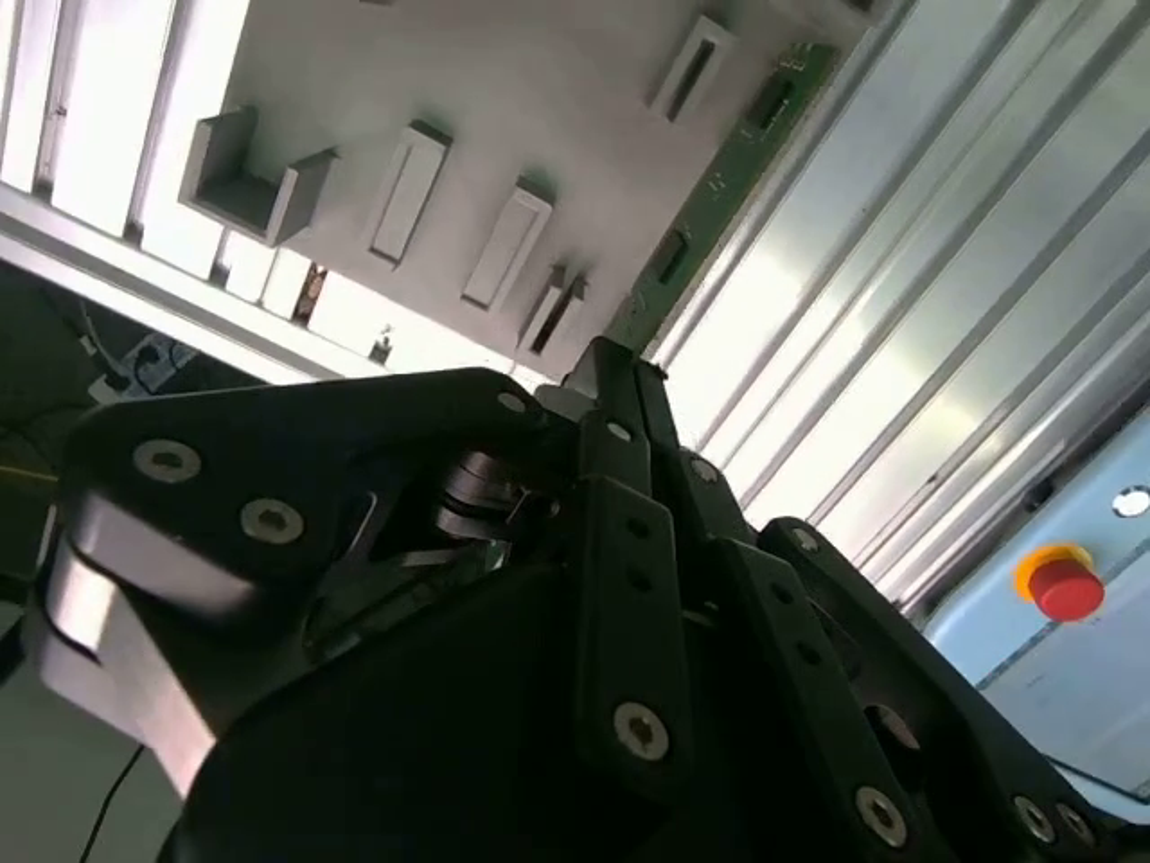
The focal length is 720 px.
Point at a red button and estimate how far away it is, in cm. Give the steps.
Pixel: (1068, 592)
Edges: (1043, 612), (1088, 568)
Size in pixels = sqrt((1088 - 1043)**2 + (612 - 568)**2) = 63 px
Actual size ~ 2.9 cm
Distance = focal length * actual size / size in pixels = 720 * 2.9 / 63 = 33.1 cm
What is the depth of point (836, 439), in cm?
35.6
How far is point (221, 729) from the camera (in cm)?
6.4
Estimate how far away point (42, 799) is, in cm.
139.3
